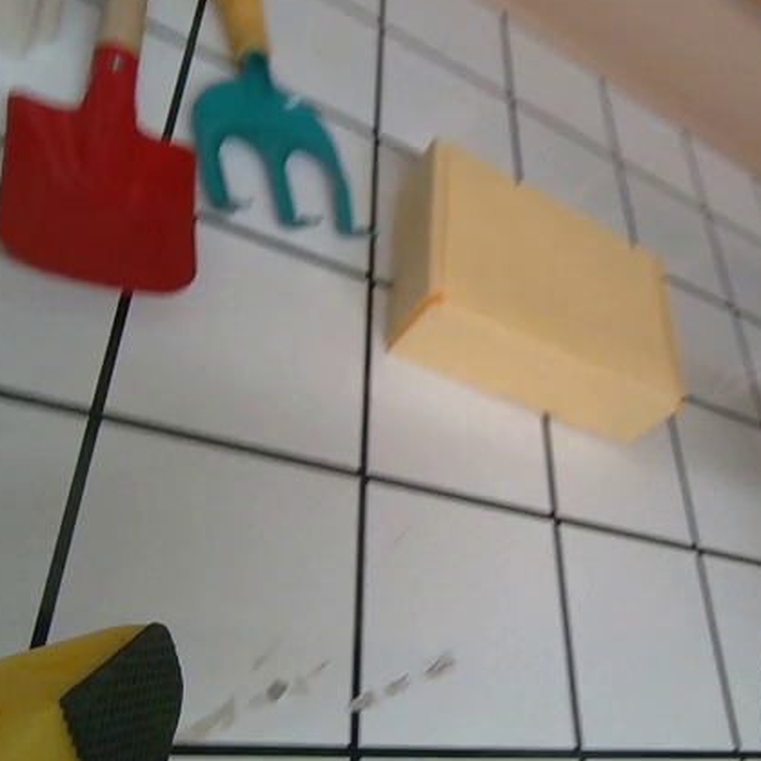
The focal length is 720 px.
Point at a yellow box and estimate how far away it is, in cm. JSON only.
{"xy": [522, 298], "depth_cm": 32.8}
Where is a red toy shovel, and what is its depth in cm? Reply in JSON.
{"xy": [97, 198], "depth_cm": 26.3}
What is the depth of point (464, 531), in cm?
30.4
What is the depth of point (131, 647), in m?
0.08
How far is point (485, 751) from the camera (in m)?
0.26
